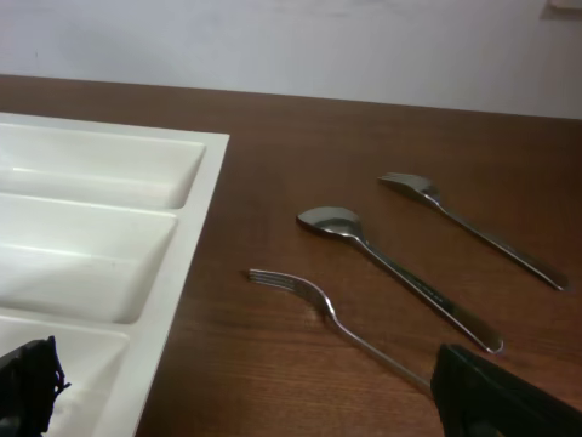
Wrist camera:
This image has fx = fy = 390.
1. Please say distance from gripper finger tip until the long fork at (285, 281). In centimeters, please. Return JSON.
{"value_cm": 22.0}
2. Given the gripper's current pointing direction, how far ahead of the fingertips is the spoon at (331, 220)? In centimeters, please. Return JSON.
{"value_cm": 25.1}
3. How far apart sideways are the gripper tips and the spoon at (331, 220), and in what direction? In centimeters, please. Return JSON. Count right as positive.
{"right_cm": 7.9}
